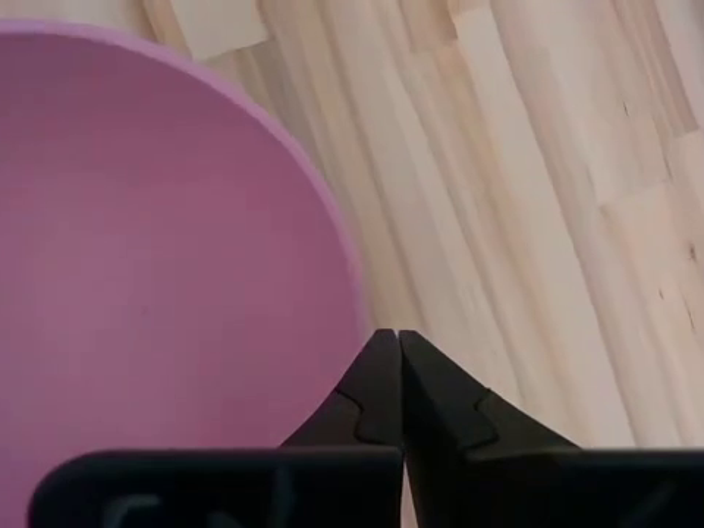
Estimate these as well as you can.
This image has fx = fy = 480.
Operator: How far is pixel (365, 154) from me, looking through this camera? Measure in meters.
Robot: 0.252 m
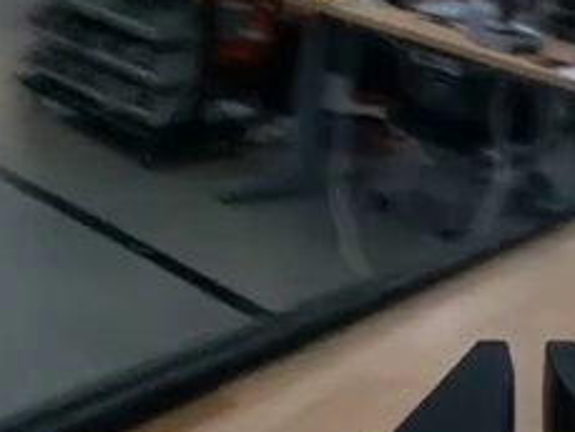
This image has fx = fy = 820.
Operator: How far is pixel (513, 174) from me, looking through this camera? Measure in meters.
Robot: 2.432 m
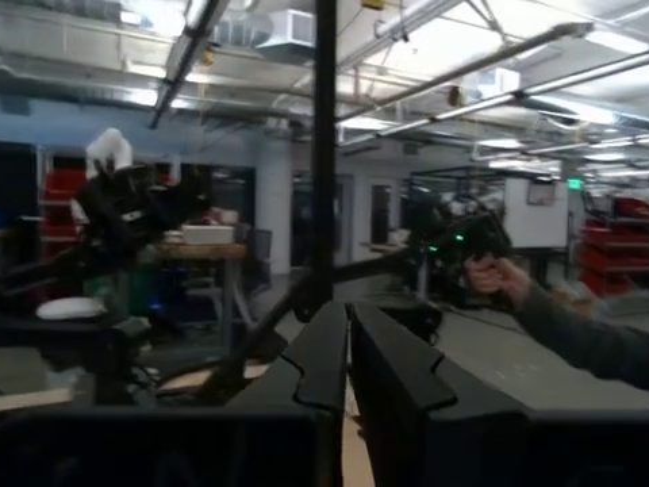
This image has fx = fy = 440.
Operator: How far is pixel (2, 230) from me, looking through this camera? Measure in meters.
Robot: 3.957 m
